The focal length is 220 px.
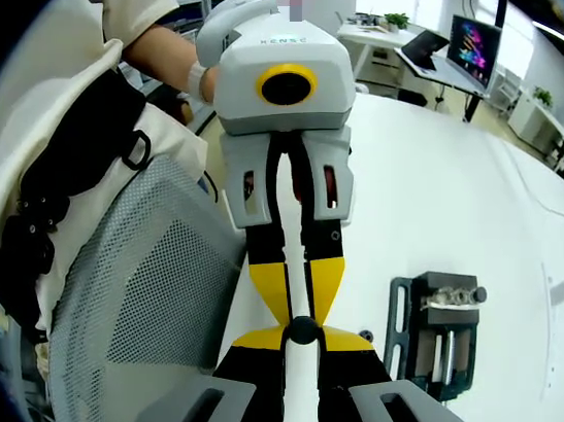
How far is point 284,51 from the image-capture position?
72 millimetres

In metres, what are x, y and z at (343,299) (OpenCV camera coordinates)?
(0.070, 0.101, 0.228)

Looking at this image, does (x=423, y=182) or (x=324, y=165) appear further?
(x=423, y=182)

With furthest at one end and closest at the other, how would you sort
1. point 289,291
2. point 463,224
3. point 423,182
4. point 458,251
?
point 423,182, point 463,224, point 458,251, point 289,291

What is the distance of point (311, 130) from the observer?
129mm

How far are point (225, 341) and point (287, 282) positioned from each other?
0.157 m

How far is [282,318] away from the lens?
0.388ft

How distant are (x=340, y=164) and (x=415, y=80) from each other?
3.037m

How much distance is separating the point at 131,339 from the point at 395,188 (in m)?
0.408

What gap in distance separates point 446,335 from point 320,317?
0.560ft

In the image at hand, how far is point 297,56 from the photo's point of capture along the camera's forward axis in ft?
0.240

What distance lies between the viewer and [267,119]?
0.112 metres

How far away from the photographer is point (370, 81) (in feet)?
7.754

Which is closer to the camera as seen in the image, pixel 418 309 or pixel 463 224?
pixel 418 309

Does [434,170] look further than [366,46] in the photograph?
No

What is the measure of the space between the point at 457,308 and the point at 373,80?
3068 mm

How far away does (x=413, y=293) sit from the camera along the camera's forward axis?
0.208 m

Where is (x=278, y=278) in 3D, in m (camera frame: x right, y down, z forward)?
(-0.002, 0.038, 0.121)

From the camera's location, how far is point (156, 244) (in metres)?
0.198

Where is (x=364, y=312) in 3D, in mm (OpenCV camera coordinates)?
(92, 115, 216)

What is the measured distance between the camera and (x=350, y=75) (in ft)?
0.280

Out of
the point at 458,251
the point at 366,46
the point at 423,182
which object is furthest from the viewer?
the point at 366,46

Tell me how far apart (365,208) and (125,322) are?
33.3 cm
